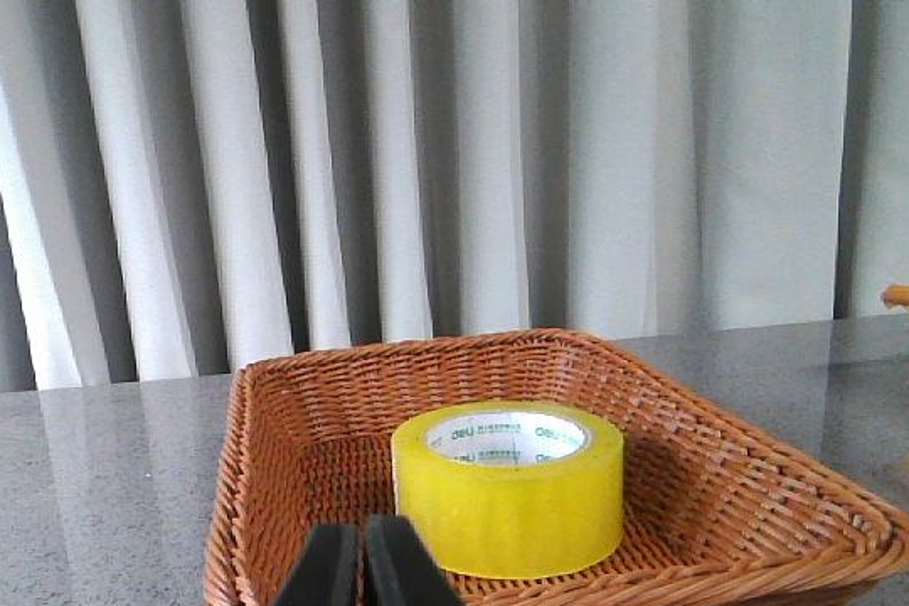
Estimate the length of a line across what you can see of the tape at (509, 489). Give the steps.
Actual size: about 10.4 cm
Edges: (394, 490), (621, 490)
Apparent size = 621 - 394 = 227 px
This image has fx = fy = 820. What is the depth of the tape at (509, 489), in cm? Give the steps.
Distance = focal length * actual size / apparent size = 820 * 10.4 / 227 = 37.6 cm
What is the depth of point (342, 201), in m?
0.77
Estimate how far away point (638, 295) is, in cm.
79.2
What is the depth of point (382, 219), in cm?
76.4
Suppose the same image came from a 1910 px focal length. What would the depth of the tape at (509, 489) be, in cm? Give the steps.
Distance = focal length * actual size / apparent size = 1910 * 10.4 / 227 = 87.5 cm
